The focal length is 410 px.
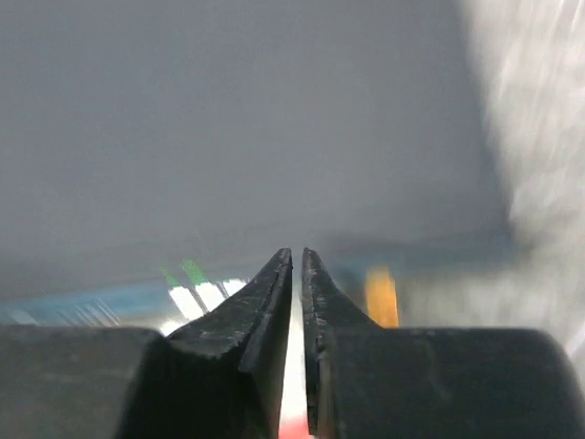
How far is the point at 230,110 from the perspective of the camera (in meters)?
0.185

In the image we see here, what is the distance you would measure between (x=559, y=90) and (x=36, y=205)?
10.30 inches

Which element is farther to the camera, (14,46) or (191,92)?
(14,46)

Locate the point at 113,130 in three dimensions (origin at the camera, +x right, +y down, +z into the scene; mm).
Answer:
(-84, -42, 195)

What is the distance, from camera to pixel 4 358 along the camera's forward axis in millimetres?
34

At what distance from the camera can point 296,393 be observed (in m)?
0.206

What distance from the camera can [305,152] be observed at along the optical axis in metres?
0.181

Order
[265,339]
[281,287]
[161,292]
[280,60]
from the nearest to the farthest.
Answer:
1. [265,339]
2. [281,287]
3. [280,60]
4. [161,292]

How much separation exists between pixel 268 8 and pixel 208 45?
3.2 cm

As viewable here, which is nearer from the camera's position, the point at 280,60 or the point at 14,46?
the point at 280,60

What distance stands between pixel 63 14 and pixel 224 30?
0.287ft

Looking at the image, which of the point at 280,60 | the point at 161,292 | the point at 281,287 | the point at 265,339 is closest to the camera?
the point at 265,339

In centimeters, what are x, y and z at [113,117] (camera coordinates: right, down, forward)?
(-8.4, -4.8, 19.6)

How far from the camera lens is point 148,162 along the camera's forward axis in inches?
7.54

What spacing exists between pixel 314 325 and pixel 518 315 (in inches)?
5.79

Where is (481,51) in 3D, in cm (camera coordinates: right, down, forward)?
(9.7, -8.6, 20.3)

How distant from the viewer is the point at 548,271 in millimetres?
187

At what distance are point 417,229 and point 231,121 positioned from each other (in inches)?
3.93

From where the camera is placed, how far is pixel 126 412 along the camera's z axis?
1.26 inches

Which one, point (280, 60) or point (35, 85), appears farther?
point (35, 85)

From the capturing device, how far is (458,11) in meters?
0.177

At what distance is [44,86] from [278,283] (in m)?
0.172

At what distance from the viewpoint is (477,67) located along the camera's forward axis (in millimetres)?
203
